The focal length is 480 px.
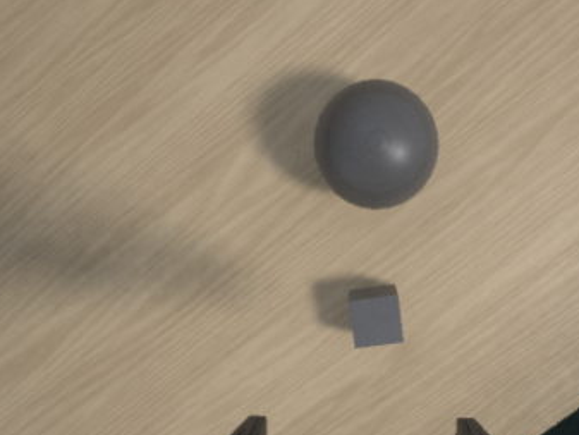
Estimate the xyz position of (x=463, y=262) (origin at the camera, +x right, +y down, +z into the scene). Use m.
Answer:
(0.094, 0.024, 0.247)

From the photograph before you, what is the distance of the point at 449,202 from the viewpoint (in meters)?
0.246

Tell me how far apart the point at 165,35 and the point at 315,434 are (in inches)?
8.72

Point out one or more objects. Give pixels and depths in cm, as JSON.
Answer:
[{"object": "ball", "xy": [375, 143], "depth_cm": 19.4}, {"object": "block", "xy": [375, 317], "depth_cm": 23.2}]

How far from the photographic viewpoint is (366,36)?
0.809 feet

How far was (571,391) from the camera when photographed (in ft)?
0.797

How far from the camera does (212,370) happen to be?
0.273 m

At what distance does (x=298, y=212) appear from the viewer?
0.848ft

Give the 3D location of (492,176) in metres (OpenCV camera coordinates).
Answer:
(0.106, -0.022, 0.242)

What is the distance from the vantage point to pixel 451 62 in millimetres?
241

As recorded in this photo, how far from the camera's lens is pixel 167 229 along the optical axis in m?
0.269

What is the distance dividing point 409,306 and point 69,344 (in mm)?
186

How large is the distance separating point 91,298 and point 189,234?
0.064m

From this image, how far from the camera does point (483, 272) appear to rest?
0.807 feet
